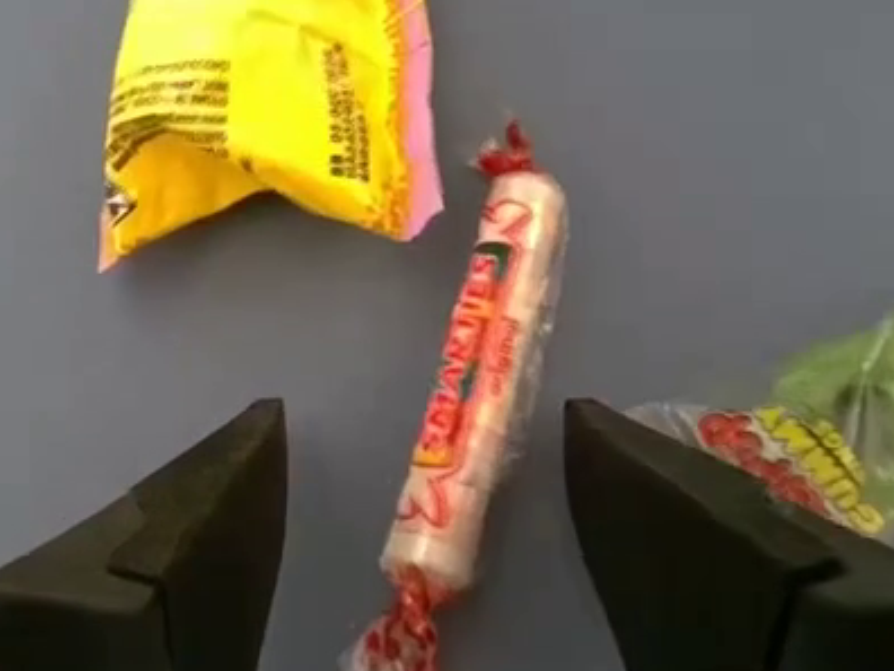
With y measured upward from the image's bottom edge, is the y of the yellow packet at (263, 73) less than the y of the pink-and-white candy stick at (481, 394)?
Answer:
no
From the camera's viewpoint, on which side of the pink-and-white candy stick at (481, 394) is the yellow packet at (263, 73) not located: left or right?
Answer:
right
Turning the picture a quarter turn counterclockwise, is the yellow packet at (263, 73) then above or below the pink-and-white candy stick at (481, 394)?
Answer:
below
